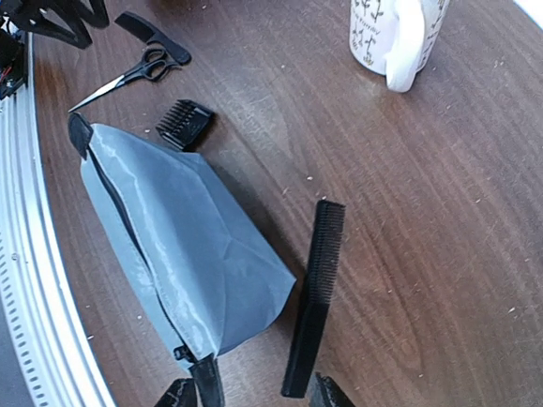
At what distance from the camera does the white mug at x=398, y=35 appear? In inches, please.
I'd estimate 7.7 inches.
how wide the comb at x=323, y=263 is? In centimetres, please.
It measures about 2.4 centimetres.
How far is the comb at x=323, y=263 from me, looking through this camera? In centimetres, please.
Looks like 26.0 centimetres.
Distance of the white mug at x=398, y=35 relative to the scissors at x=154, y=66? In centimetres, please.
They're about 27.8 centimetres apart.
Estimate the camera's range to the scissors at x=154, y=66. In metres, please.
0.345 metres or so.
